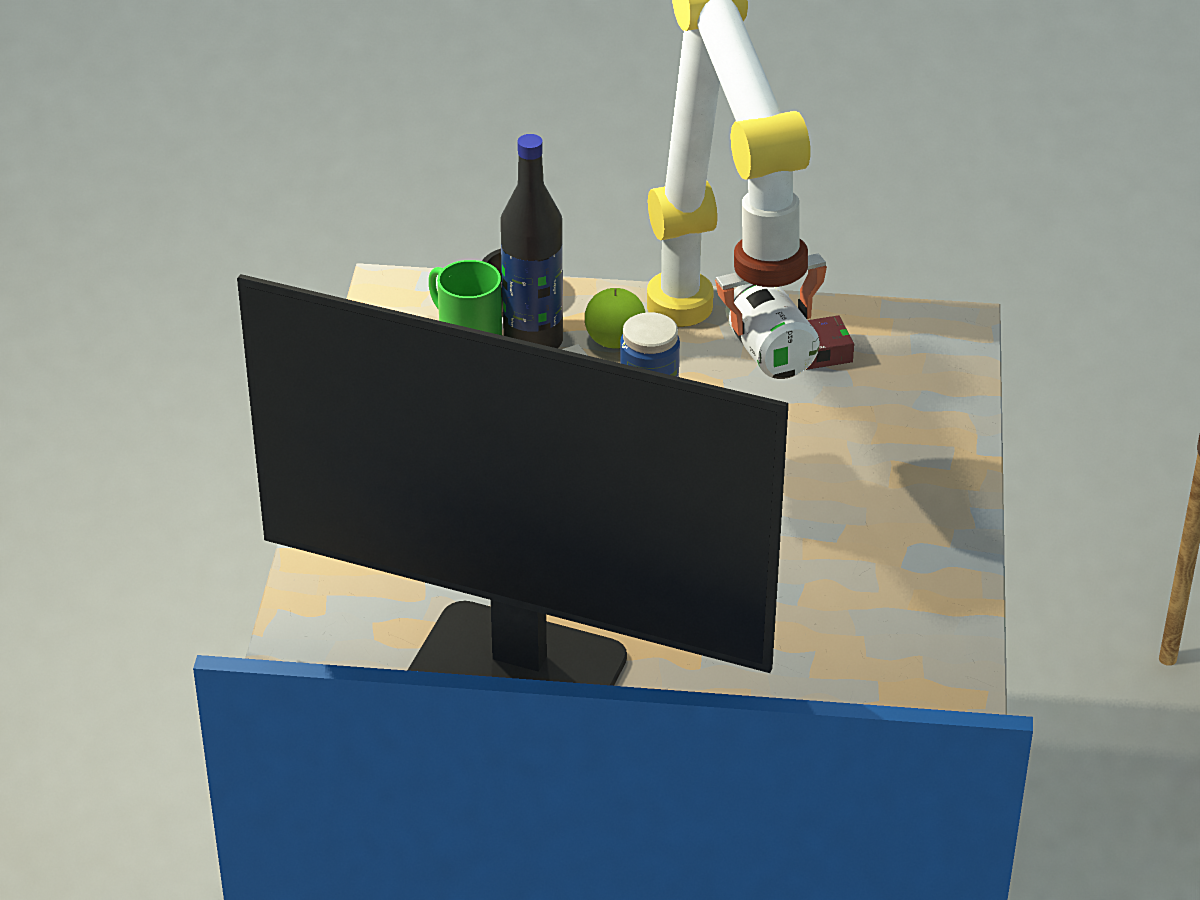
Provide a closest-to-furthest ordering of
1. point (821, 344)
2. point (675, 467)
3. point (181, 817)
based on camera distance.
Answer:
point (675, 467) → point (821, 344) → point (181, 817)

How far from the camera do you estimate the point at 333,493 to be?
294.7 cm

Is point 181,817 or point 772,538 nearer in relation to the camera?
point 772,538

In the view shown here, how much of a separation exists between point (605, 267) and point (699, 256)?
62.75 inches

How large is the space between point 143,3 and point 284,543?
2.986m

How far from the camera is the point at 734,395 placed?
2658 mm

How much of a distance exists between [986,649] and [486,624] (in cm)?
56.0

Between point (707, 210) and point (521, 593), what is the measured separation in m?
0.689

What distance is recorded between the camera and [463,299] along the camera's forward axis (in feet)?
11.124

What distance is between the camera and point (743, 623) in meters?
2.847

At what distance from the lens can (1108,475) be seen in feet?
15.149

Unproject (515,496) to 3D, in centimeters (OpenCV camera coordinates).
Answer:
(-8.8, 4.8, 285.1)

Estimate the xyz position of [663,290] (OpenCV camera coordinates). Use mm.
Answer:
(81, -204, 3504)

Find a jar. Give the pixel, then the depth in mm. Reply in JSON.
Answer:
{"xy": [775, 331], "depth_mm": 3118}

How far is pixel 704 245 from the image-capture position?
5.111 metres

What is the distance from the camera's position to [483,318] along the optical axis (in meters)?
3.415

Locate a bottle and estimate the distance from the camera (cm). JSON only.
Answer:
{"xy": [532, 254], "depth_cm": 335.7}

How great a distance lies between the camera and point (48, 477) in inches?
181.38

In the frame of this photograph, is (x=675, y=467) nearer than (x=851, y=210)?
Yes
